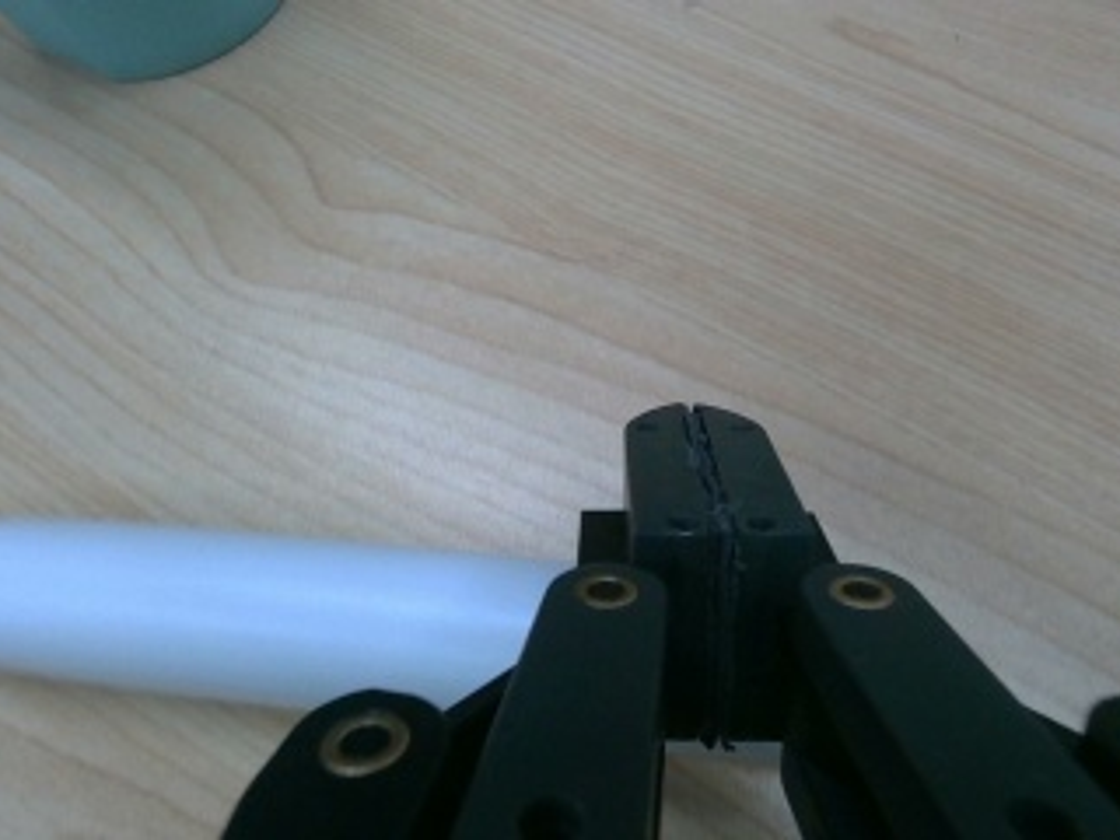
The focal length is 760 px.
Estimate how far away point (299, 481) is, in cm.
13.9
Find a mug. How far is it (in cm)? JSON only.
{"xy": [134, 40], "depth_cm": 18.1}
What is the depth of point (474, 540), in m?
0.13
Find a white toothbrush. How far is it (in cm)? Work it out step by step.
Pixel: (176, 610)
Edges: (212, 695), (227, 535)
Size in pixels = √((227 - 212)² + (695 - 535)²) = 161 px
Physical size ≈ 2.5 cm
Depth = focal length × physical size / size in pixels = 760 × 2.5 / 161 = 11.8 cm
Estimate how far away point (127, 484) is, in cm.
14.1
